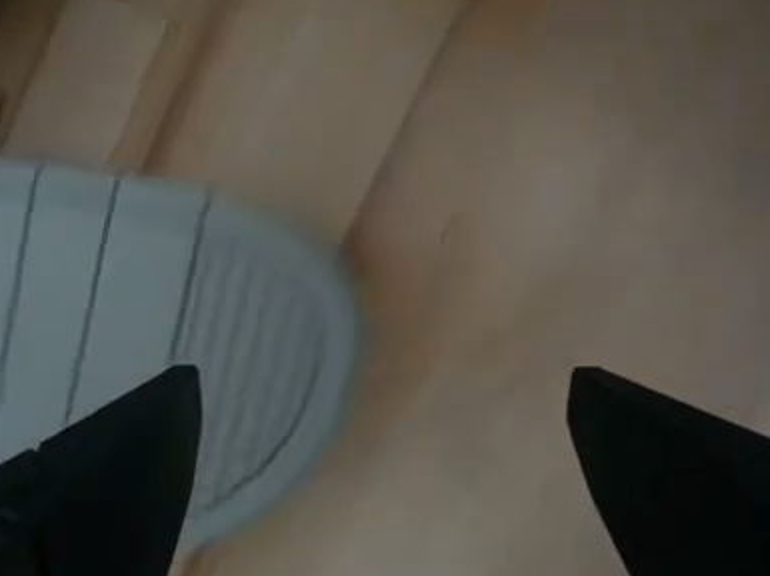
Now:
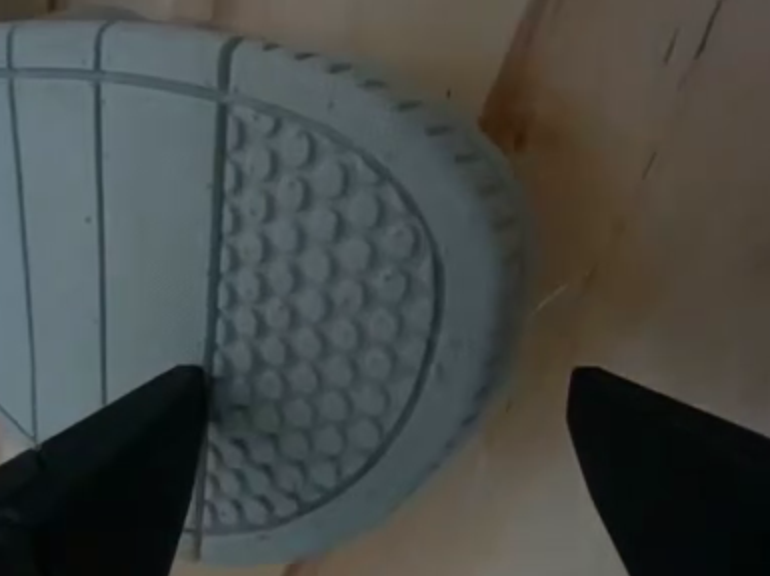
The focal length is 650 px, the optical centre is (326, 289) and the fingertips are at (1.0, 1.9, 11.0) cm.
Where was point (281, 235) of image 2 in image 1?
[223, 324]
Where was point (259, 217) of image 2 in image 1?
[211, 312]
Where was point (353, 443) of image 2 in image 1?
[257, 448]
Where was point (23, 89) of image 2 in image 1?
[43, 215]
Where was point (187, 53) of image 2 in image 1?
[179, 203]
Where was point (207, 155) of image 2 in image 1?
[182, 269]
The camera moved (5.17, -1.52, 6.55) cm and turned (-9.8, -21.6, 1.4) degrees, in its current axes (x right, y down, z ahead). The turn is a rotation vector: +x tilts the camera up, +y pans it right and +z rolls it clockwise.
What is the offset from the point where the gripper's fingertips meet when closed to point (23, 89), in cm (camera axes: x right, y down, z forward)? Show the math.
Same point in image 1: (43, 215)
Lens distortion: small
Without the rotation = (43, 215) rotated by (9.8, 21.6, -1.4) degrees = (297, 113)
Parallax in x = 297 - 23 = 274 px
Pixels from centre = 297 - 326 = -29 px
Depth = (focal length * move right - pixels from centre * move ahead) / parallax = (650 * 5.17 - (-29) * 6.55) / 274 = (3360.5 - (-189.95)) / 274 = 3550.45 / 274 = 13.0 cm
Right of the camera = (x - centre x) * depth / focal length = (23 - 326) * 13.0 / 650 = -6.1 cm
Down from the camera = (y - centre y) * depth / focal length = (89 - 289) * 13.0 / 650 = -4.0 cm
Offset = (right, down, depth) - fingertips = (-6.1, -4.0, 13.0) - (1.0, 1.9, 11.0) = (-7.1, -5.9, 2.0) cm
Would closing now pinch that exact spot? no
